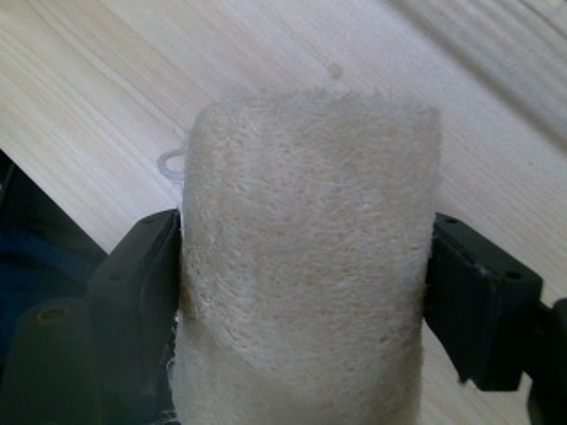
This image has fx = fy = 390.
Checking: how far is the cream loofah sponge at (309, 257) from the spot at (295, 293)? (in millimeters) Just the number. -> 8
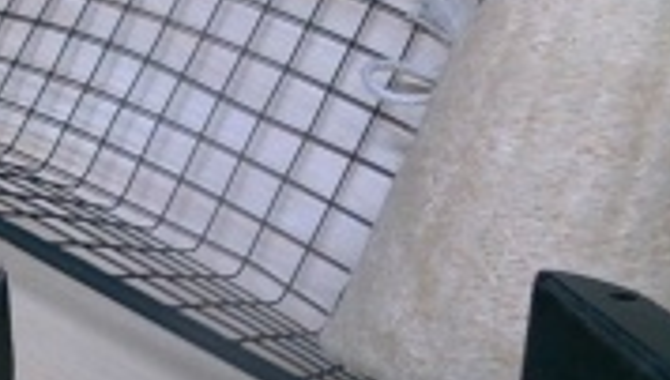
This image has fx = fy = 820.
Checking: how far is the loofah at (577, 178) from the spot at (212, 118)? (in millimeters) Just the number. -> 111
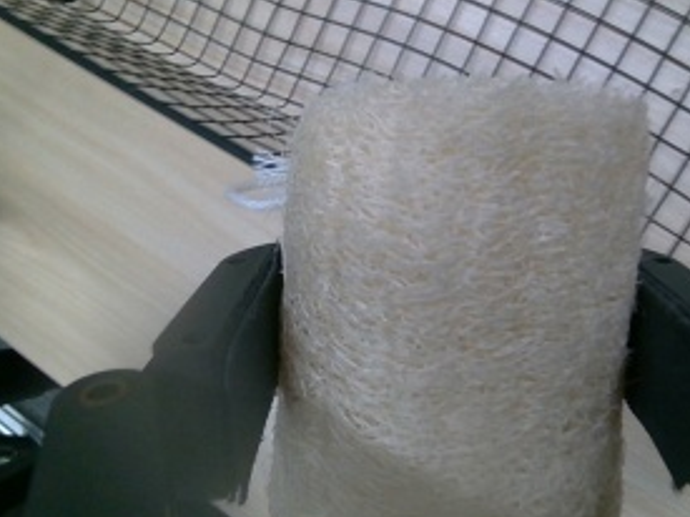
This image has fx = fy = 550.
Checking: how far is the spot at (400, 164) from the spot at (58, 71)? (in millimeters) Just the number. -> 295
